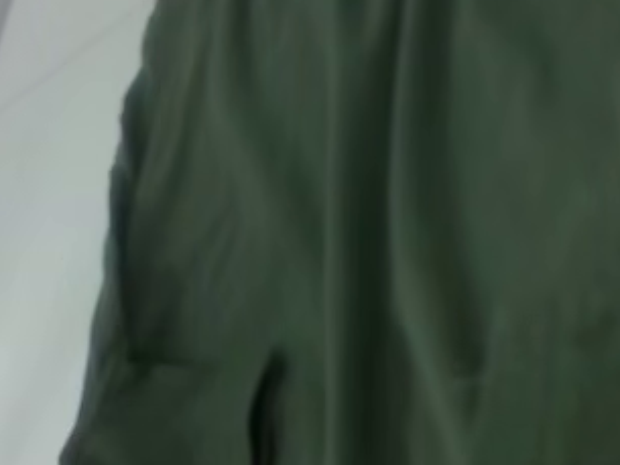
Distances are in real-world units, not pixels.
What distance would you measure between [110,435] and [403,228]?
0.557 ft

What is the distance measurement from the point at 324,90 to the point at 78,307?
8.33 inches

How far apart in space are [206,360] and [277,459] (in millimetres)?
76

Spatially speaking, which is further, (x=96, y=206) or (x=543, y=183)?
(x=96, y=206)

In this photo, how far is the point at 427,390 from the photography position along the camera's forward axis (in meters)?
0.355

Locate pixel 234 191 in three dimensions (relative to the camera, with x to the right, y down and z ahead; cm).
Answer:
(-3.1, -1.7, 51.7)

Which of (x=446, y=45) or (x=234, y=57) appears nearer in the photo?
(x=446, y=45)

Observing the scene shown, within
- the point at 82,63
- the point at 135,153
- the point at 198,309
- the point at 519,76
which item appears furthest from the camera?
the point at 82,63

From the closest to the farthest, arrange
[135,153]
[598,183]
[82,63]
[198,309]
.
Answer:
1. [598,183]
2. [198,309]
3. [135,153]
4. [82,63]

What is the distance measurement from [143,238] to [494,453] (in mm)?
290

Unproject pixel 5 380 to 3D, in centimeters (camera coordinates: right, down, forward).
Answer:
(-16.8, 8.2, 68.1)

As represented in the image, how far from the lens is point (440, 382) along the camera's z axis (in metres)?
0.346

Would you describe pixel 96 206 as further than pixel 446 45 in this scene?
Yes

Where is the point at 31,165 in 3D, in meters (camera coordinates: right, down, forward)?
(-0.177, -0.042, 0.793)

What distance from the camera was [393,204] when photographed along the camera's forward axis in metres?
0.399

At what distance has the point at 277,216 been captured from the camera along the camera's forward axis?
47.5 centimetres

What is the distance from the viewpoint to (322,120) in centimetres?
47.6

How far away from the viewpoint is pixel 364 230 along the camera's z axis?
16.26 inches

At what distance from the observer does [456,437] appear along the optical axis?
0.332m

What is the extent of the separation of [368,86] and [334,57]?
2.6 centimetres

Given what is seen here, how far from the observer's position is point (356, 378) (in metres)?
0.378

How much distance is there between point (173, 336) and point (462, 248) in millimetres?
176

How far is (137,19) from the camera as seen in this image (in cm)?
72.5
